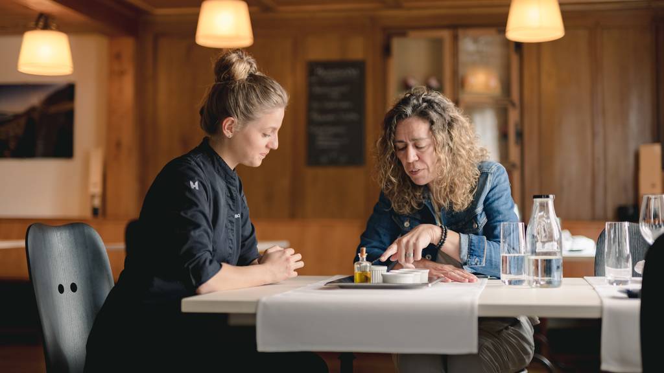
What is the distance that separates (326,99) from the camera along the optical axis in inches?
231

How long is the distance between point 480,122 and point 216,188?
405cm

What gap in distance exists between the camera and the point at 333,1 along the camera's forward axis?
5684mm

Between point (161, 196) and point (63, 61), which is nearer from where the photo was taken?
point (161, 196)

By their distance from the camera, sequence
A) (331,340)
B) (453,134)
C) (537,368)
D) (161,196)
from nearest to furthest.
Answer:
(331,340) < (161,196) < (453,134) < (537,368)

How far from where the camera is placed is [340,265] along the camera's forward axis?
18.9 ft

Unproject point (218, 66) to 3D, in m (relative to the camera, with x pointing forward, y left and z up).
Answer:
(2.18, 0.34, 0.36)

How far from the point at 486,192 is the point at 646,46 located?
3850 millimetres

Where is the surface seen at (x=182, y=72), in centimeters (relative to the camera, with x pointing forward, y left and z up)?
(605, 124, 95)

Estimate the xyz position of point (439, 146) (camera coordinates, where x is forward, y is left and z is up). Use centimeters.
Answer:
(247, -36, 14)

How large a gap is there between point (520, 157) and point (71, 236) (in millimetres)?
4302

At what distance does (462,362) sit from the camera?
6.29 ft

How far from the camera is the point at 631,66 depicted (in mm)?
5621

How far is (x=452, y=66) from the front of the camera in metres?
5.72

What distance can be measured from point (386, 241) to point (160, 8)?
409 centimetres

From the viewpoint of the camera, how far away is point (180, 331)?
187 centimetres

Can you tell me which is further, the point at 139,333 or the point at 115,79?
the point at 115,79

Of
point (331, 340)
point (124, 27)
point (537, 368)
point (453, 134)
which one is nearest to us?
point (331, 340)

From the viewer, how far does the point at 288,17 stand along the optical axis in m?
5.91

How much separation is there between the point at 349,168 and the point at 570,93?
1.83 metres

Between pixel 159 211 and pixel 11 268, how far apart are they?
15.6 feet

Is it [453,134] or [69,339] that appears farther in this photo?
[453,134]

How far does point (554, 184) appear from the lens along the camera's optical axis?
5.68 m
